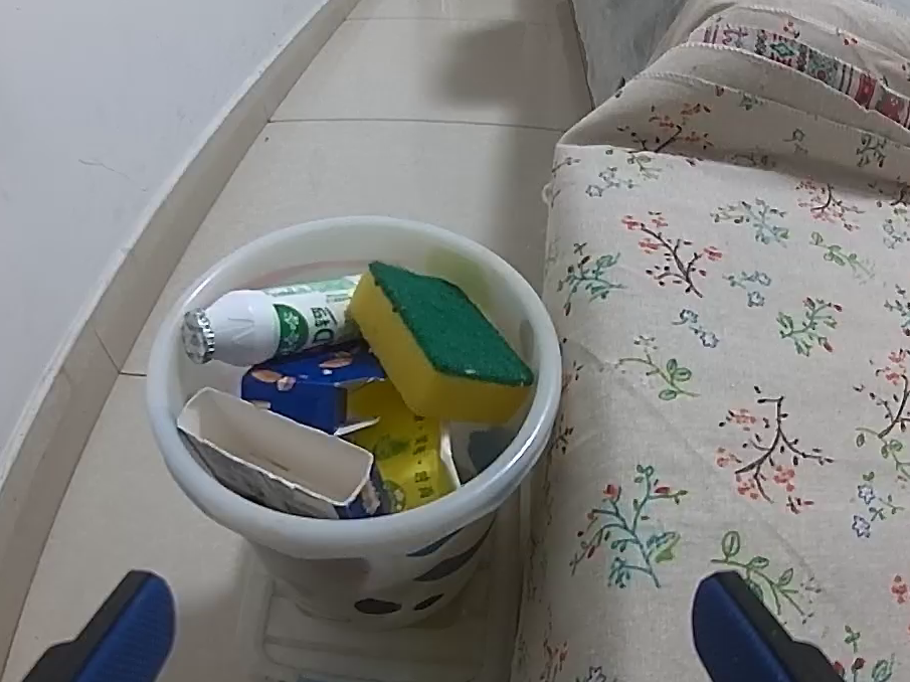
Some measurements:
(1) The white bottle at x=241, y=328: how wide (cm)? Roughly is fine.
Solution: 3
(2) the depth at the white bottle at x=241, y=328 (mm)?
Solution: 272
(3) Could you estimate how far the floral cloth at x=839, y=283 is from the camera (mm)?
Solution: 280
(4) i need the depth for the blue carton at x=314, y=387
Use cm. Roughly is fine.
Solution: 28
